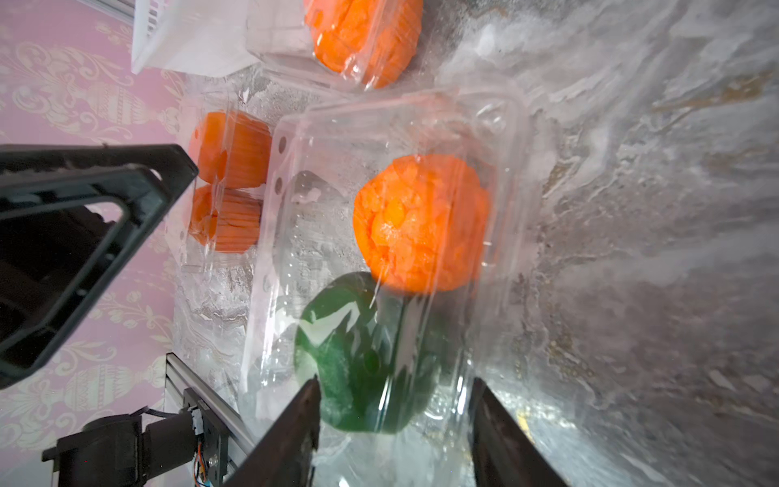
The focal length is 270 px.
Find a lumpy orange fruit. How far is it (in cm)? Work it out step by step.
Location: (423, 205)
Edge pixels: (421, 155), (421, 292)
Span in the image = 292 − 155 = 137 px
Physical span ≈ 5.4 cm
Distance = focal length × physical span / span in the image = 270 × 5.4 / 137 = 10.6 cm
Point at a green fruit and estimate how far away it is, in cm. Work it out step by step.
Location: (369, 339)
Edge pixels: (298, 328), (436, 384)
Span in the image = √((436 − 298)² + (384 − 328)²) = 149 px
Physical span ≈ 6.6 cm
Distance = focal length × physical span / span in the image = 270 × 6.6 / 149 = 12.0 cm
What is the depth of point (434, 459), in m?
0.153
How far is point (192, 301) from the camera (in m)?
0.511
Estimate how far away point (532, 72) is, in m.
0.129
